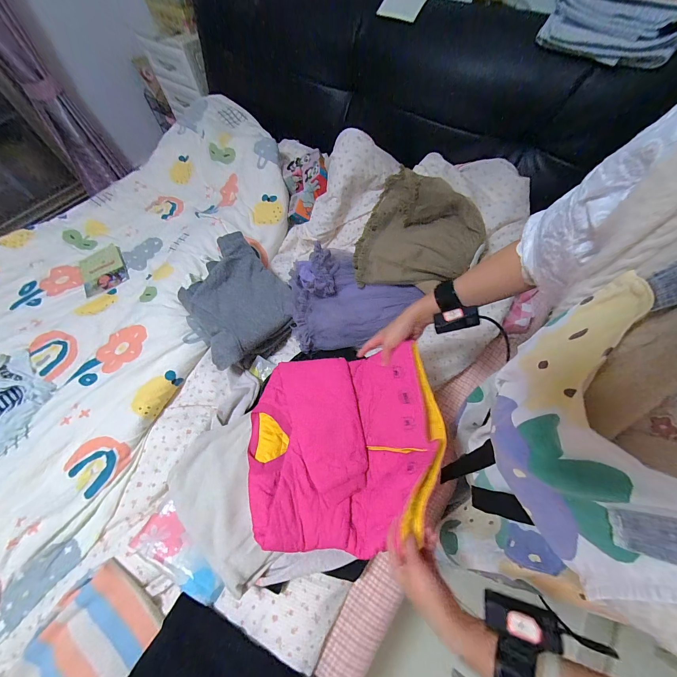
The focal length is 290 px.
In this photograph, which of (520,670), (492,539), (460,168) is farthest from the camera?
(460,168)

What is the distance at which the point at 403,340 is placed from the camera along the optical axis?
538 millimetres

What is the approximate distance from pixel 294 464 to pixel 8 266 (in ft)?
4.128

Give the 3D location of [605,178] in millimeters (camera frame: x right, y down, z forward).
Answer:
(192, -115, 209)

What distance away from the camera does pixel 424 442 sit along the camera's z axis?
49.1 cm

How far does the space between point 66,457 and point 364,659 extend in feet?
2.490

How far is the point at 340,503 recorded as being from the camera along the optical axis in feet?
1.859

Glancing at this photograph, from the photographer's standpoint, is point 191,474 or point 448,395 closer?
point 191,474

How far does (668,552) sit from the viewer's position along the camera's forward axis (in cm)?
16.6

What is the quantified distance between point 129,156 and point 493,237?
7.403 feet

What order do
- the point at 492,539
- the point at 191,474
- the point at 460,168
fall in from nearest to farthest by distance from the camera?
the point at 492,539
the point at 191,474
the point at 460,168

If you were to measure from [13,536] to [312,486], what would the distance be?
0.626 m

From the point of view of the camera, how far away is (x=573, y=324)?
0.775 feet

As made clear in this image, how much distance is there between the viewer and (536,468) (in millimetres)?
249

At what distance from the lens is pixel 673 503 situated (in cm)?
16.5

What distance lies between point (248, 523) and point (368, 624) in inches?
12.62

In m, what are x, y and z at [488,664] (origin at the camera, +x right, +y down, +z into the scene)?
(0.154, 0.335, 0.299)

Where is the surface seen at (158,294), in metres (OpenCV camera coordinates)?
(-0.519, -0.126, 0.839)

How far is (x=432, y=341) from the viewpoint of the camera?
792 mm

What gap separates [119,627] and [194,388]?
0.465 m

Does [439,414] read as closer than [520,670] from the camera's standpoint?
No

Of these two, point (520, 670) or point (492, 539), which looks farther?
point (492, 539)

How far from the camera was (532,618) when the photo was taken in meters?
0.298
